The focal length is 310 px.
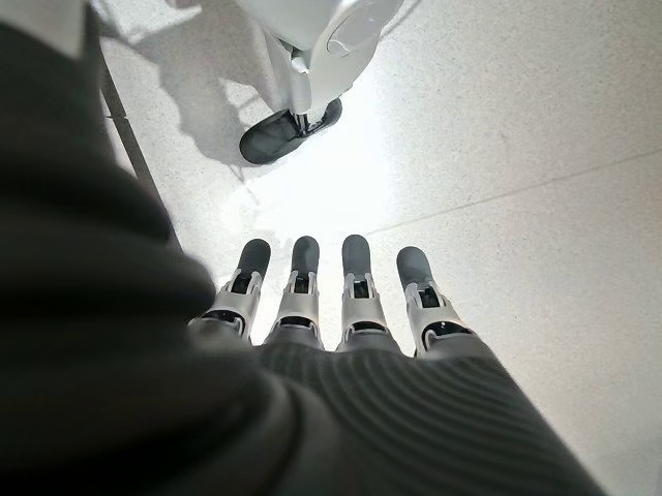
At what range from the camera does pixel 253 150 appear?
1.701 feet

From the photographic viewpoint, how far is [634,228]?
574mm

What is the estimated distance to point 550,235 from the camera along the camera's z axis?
57.9cm

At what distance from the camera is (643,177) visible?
1.801 ft

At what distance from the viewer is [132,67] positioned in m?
0.493

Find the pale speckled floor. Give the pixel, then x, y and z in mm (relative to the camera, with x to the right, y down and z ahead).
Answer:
(517, 155), at (375, -168, 541)

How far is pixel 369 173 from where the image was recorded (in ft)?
1.813

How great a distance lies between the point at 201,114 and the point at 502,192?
1.804ft

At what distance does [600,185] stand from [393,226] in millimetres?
381

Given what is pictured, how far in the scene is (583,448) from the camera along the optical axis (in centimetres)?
71.3

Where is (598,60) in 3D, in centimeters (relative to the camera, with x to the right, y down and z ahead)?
(49.3, -32.1, 50.1)

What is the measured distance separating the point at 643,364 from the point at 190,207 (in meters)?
1.017

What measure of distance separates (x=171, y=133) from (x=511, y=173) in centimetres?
60.2

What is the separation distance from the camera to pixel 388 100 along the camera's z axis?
1.706ft

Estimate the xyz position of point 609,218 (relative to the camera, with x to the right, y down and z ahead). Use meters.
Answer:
(0.573, -0.061, 0.570)
